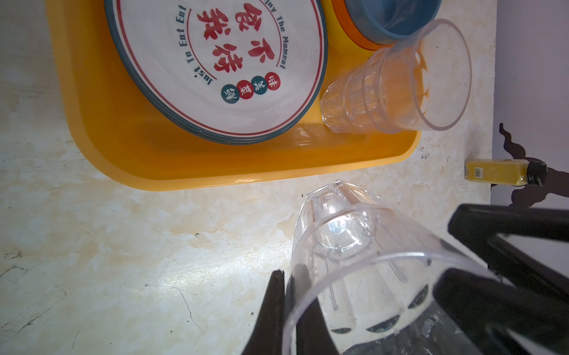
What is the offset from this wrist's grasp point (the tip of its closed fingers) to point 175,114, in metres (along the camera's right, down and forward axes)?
(-0.096, -0.095, 0.079)

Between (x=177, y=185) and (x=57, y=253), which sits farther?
(x=57, y=253)

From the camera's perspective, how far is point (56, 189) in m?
0.178

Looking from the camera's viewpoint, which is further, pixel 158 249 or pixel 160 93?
pixel 158 249

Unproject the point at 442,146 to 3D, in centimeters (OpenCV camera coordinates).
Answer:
(31.7, -4.2, 40.6)

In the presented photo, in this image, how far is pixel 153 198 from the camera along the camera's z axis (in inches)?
8.20

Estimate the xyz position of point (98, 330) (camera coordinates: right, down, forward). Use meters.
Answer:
(-0.186, 0.149, 0.196)

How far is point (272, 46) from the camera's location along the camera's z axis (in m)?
0.219

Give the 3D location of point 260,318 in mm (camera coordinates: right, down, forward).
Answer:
(-9, 46, 65)

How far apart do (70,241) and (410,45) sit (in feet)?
1.109

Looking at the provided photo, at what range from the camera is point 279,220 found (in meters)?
0.268

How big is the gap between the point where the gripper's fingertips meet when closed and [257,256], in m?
0.177

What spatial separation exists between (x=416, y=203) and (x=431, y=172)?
2.70 inches

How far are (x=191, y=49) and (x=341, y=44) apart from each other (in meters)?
0.165

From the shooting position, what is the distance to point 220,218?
237 millimetres

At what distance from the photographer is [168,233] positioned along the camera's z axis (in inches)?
8.49

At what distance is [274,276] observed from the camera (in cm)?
8.7

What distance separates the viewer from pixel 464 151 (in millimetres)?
440

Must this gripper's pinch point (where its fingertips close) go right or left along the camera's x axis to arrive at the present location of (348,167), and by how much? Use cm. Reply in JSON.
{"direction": "right", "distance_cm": 6.8}

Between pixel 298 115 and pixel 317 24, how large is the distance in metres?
0.099

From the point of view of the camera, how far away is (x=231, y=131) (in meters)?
0.195

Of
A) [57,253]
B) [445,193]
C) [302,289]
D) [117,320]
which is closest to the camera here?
[302,289]

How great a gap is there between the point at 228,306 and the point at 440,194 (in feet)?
1.436

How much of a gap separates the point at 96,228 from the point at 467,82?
372 millimetres

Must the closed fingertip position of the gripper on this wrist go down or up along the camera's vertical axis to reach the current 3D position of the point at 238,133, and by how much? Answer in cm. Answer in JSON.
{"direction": "up", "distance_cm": 8.4}

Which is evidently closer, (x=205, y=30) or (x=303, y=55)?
(x=205, y=30)

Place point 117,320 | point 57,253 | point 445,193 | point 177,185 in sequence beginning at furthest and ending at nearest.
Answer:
point 445,193 → point 117,320 → point 57,253 → point 177,185
